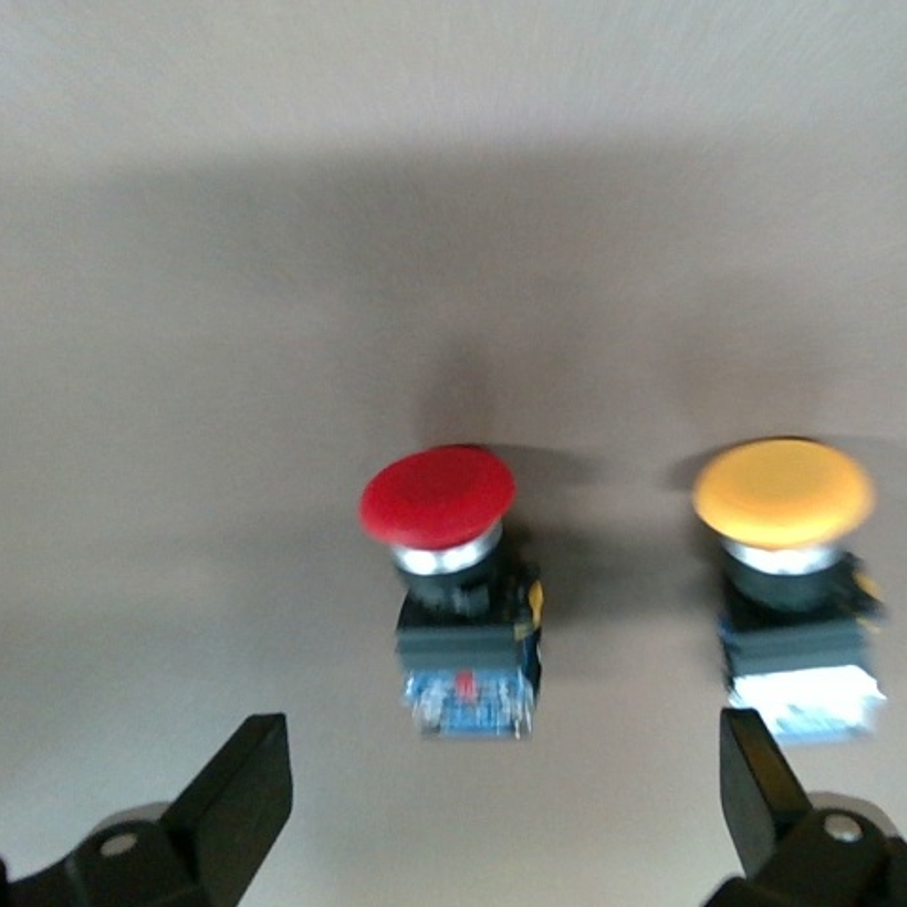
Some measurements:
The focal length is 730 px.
From the camera's own point of view, is the yellow-capped button at 771,492 toward its right or left?
=> right
Suppose a bug flipped the camera feed horizontally. Would the red-capped button at 437,499 then show up to the right or left of the yellow-capped button at 771,492?
=> right
